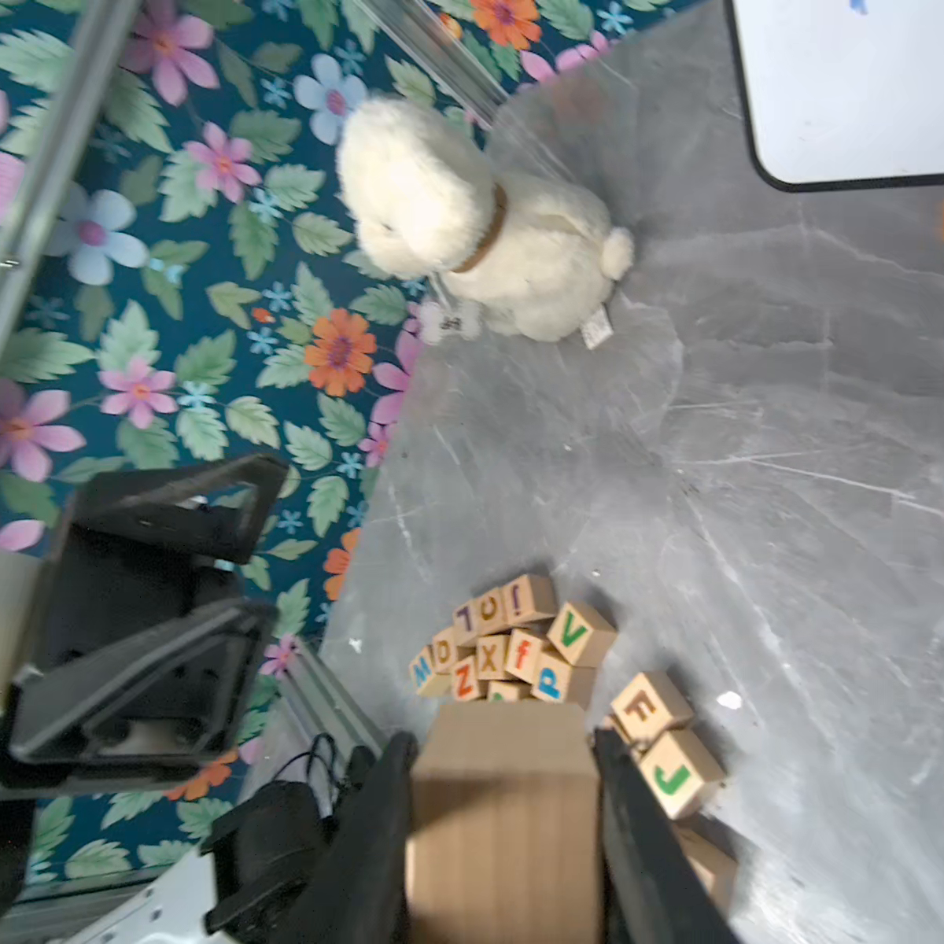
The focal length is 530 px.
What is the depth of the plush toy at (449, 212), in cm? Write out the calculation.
True span ≈ 22.6 cm
Opposite edges: (338, 155), (608, 295)
Span in the image = √((608 - 338)² + (295 - 155)²) = 304 px
Distance from the camera = focal length × true span / span in the image = 530 × 22.6 / 304 = 39.4 cm
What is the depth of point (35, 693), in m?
0.156
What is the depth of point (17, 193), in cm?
45.2
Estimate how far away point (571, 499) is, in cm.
43.1
